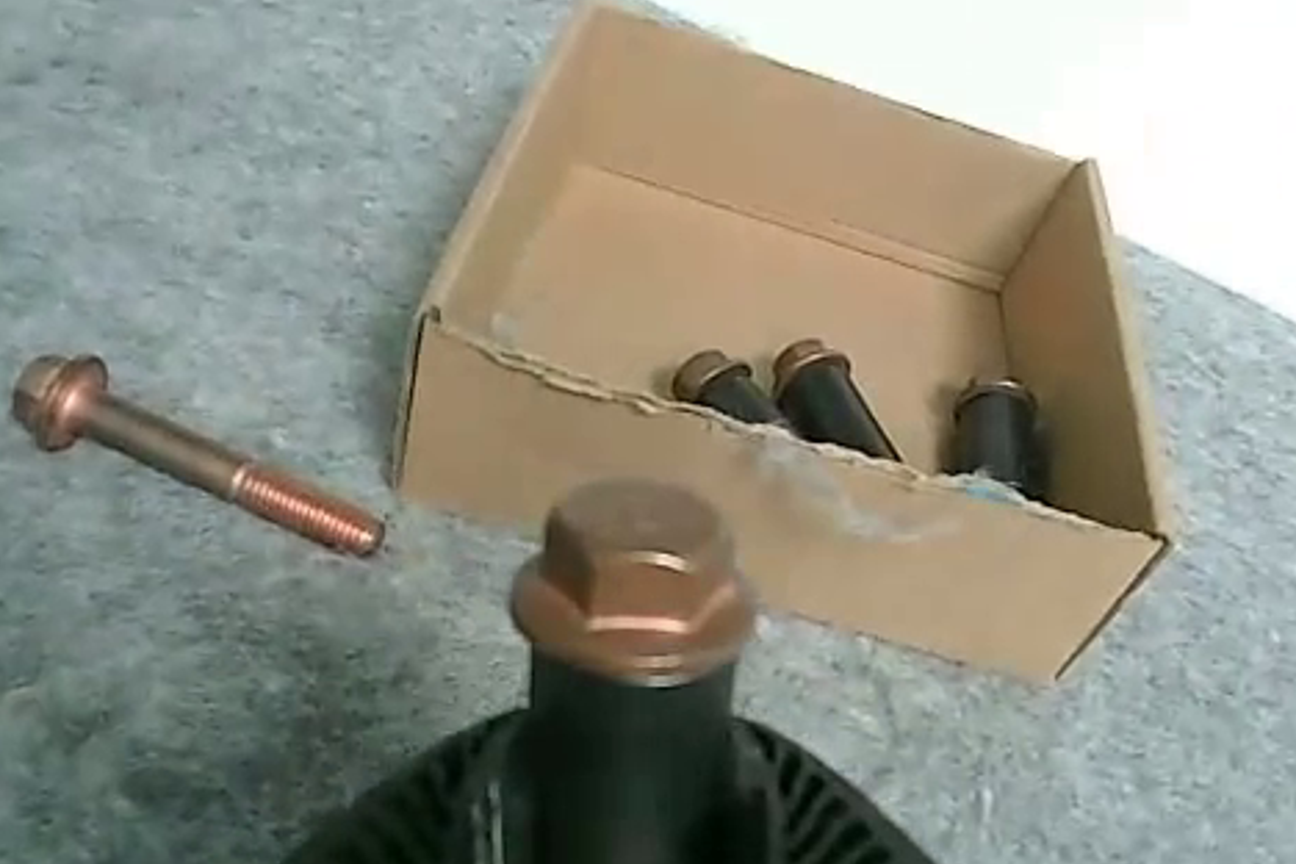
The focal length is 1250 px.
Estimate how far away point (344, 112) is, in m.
0.356
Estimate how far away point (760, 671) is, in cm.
25.5
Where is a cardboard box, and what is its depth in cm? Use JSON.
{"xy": [685, 198], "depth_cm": 37.1}
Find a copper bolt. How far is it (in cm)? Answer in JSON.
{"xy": [62, 400], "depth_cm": 24.1}
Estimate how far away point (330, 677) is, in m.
0.227
